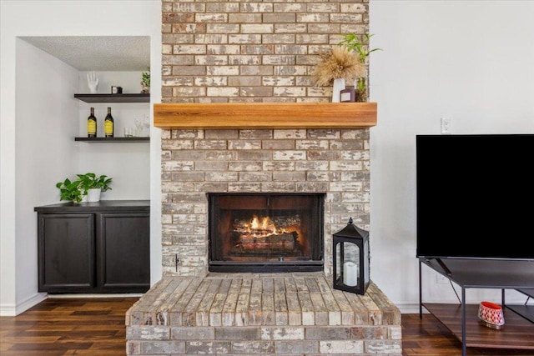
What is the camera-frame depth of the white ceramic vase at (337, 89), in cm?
225.0
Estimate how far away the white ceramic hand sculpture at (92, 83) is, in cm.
319.1
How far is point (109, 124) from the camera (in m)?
3.176
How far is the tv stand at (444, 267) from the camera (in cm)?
218.0
